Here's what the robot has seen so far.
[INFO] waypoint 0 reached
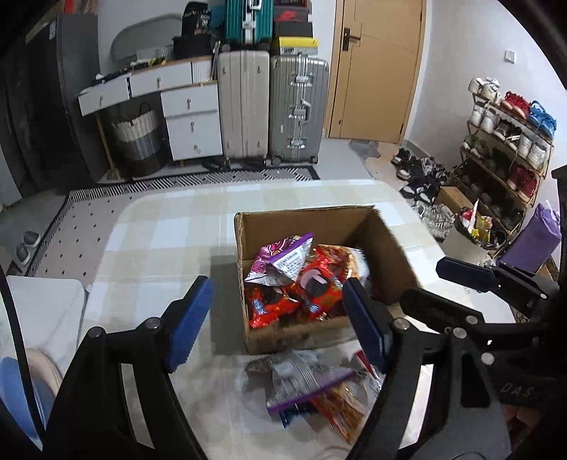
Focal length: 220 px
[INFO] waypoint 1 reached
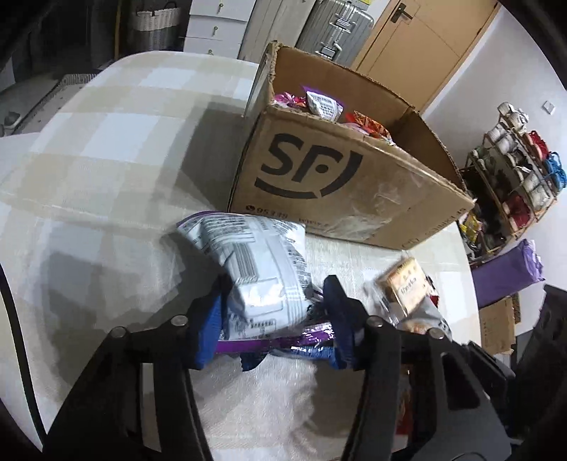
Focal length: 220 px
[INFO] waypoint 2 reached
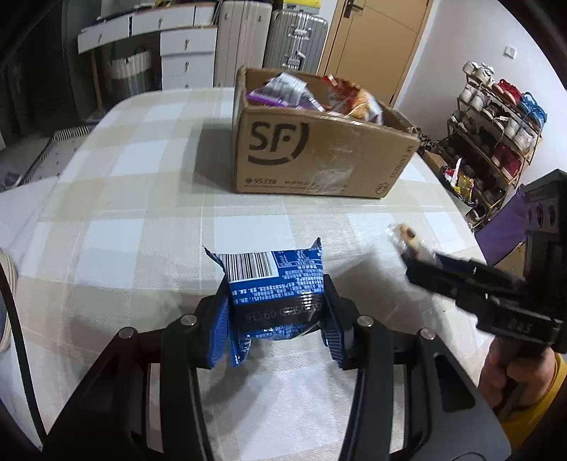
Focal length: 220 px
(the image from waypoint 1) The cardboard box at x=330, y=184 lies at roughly 13.9 cm from the camera.
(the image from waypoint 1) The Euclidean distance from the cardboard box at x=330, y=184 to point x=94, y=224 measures 20.1 cm.
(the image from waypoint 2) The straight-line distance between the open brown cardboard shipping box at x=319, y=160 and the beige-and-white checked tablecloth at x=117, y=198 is 26.7 cm.
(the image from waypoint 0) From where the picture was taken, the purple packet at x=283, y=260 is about 29.2 cm away.
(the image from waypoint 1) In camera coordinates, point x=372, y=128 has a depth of 23.1 cm.
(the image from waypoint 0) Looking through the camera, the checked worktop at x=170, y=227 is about 44.8 cm away.
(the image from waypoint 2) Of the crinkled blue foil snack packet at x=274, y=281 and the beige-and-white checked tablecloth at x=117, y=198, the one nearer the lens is the crinkled blue foil snack packet.
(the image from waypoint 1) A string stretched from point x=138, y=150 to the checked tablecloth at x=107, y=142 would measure 5.2 cm.
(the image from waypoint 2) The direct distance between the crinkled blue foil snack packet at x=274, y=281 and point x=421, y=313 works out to 22.5 cm.
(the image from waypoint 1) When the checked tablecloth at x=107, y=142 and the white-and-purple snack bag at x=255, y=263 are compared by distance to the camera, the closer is the white-and-purple snack bag.
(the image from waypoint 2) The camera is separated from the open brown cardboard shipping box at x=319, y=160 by 23.9 cm.
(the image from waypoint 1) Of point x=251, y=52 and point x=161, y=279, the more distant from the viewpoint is point x=251, y=52.
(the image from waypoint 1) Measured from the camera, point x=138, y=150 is 19.6 cm away.
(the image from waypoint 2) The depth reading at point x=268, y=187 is 26.9 cm.
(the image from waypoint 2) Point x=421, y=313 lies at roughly 20.7 cm from the camera.
